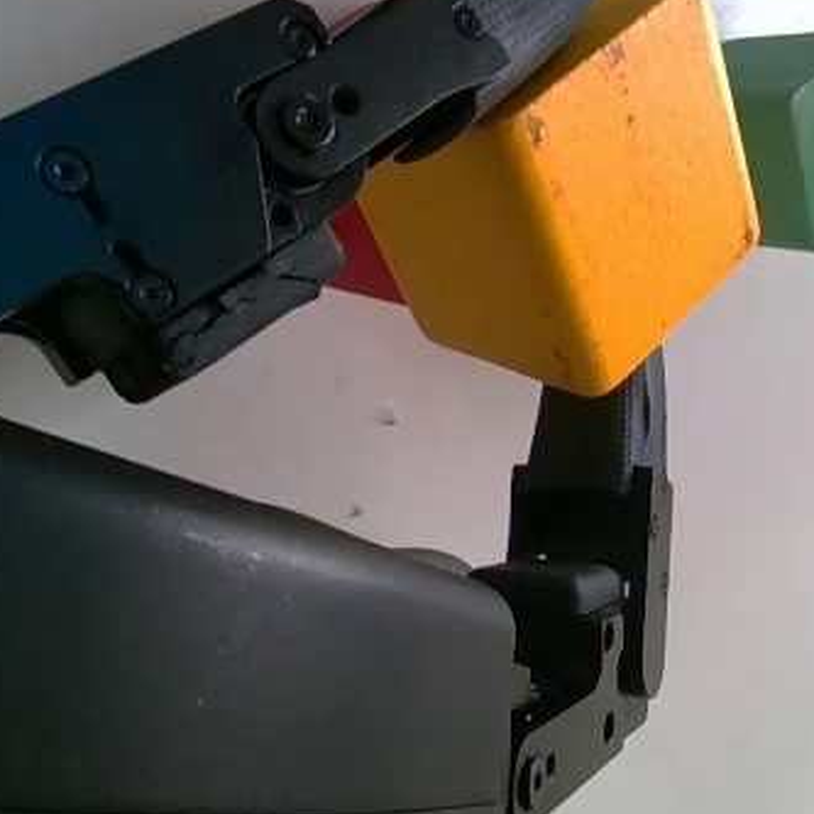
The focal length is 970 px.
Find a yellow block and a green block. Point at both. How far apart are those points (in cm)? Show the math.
Yellow block: pixel (551, 245), depth ≈ 13.0 cm
Green block: pixel (812, 94), depth ≈ 24.1 cm
Difference across the image ≈ 9.5 cm
Depth difference = 24.1 − 13.0 = 11.1 cm
Total distance = √(difference across the image² + depth difference²) = √(9.5² + 11.1²) = 14.6 cm
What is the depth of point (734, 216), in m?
0.148
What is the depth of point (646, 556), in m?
0.134
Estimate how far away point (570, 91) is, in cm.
12.4
